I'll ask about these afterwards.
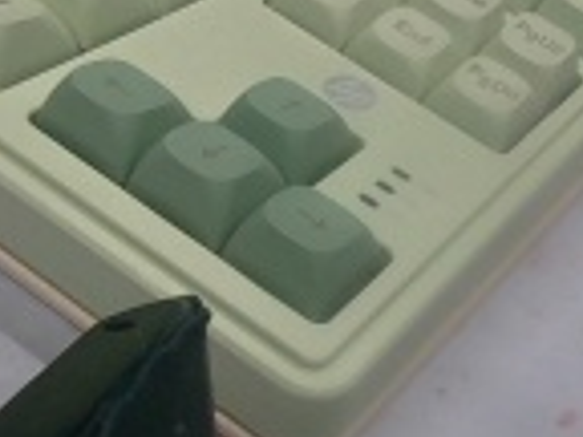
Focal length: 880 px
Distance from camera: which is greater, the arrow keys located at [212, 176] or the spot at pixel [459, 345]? Farther: the spot at pixel [459, 345]
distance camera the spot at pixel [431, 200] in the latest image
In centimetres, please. It's about 15.2cm away.
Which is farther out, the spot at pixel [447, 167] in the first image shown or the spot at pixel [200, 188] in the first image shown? My answer is the spot at pixel [447, 167] in the first image shown.
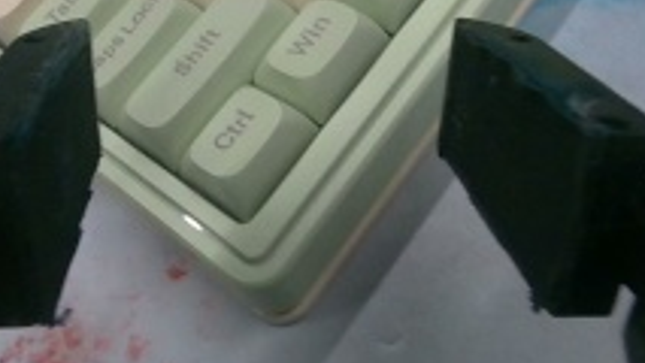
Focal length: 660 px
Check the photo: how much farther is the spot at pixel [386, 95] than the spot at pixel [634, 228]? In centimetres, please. I'd say 9.2cm.
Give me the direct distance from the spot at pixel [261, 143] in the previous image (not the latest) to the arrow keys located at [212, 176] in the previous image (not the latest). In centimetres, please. Somewhere around 1.6cm.
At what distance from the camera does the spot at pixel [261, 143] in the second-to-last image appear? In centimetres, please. Somewhere near 14.9cm.
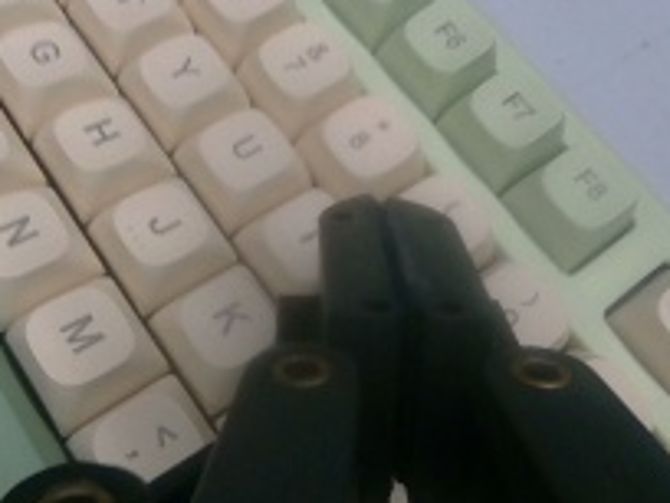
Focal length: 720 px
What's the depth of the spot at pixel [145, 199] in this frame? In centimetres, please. The spot at pixel [145, 199] sits about 11.1cm away.
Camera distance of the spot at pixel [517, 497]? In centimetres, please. That's 6.3cm.
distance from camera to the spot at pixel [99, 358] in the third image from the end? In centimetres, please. Estimated at 8.2cm.
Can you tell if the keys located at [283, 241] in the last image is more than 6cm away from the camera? yep
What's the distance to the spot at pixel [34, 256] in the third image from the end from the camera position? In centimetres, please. Approximately 14.3cm.
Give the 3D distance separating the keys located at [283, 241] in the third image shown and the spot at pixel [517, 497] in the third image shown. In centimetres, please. Around 6.0cm, point to point.
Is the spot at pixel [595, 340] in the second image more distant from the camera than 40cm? nope
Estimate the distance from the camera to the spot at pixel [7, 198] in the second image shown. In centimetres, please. Roughly 7.6cm.
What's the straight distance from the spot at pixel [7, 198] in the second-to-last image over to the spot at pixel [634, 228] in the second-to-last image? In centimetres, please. Approximately 7.7cm.
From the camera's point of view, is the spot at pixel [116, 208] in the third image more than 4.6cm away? yep
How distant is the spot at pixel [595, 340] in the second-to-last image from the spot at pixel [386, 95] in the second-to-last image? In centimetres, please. Straight line: 8.2cm.
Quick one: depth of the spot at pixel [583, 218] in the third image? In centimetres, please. 12.2cm or so.
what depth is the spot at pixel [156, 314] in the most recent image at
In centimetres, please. Roughly 10.6cm from the viewpoint.
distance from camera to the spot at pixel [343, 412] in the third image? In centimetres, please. The depth is 6.5cm.
